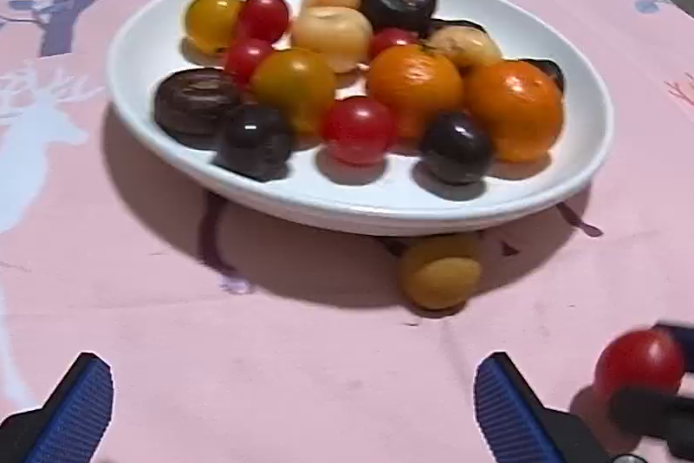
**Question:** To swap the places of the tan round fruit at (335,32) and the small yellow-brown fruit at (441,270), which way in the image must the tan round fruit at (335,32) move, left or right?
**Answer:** right

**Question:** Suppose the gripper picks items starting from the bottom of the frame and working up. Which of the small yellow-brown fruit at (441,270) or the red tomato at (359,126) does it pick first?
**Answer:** the small yellow-brown fruit

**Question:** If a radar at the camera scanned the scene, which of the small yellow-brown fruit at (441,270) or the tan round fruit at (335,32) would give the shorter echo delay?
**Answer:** the small yellow-brown fruit

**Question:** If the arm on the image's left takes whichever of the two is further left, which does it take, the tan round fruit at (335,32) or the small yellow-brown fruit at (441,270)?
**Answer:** the tan round fruit

